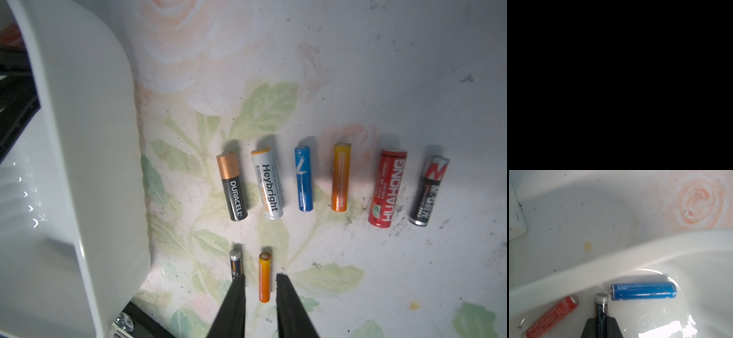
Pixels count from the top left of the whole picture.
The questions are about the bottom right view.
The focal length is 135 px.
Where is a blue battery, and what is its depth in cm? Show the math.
Location: (643, 290)
Edges: (611, 292), (676, 289)
Size in pixels = √((676 − 611)² + (292 − 289)²) = 65 px
True size ≈ 4.3 cm
Distance = focal length × true size / size in pixels = 135 × 4.3 / 65 = 8.9 cm
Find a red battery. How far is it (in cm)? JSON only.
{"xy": [550, 319], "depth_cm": 8.9}
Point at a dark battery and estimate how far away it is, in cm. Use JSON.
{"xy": [600, 309], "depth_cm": 8.8}
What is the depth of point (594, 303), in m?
0.093
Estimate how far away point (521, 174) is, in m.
0.095
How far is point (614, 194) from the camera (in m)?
0.096
